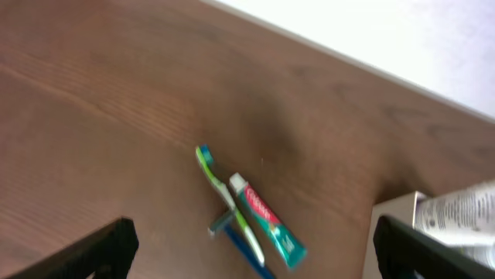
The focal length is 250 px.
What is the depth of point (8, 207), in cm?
31.5
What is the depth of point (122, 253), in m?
0.085
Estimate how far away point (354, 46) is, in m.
0.524
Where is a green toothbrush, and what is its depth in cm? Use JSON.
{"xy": [205, 159], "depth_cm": 37.6}
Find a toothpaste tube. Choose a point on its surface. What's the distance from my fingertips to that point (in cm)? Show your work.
Where the fingertips would meet: at (247, 229), depth ≈ 9.5 cm
Toothpaste tube: at (292, 252), depth ≈ 33.8 cm
Forward = object depth - fingertip depth = 33.8 - 9.5 = 24.3 cm
Right of the fingertips ≈ 5.9 cm
Down from the fingertips ≈ 11.7 cm
Straight-line distance = sqrt(forward^2 + right^2 + down^2) = sqrt(24.3^2 + 5.9^2 + 11.7^2) = 27.6 cm
